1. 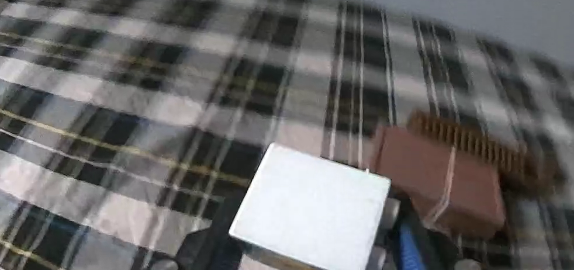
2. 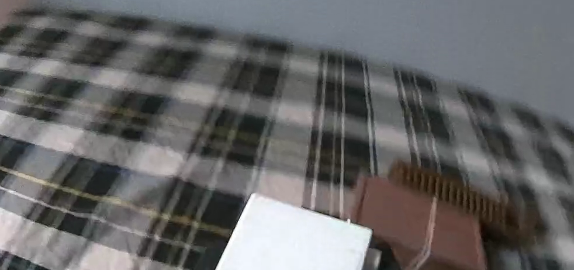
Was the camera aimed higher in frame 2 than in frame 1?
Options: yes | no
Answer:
yes
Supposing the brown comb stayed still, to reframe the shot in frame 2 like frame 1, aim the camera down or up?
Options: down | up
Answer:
down
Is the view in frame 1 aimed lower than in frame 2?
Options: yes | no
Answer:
yes
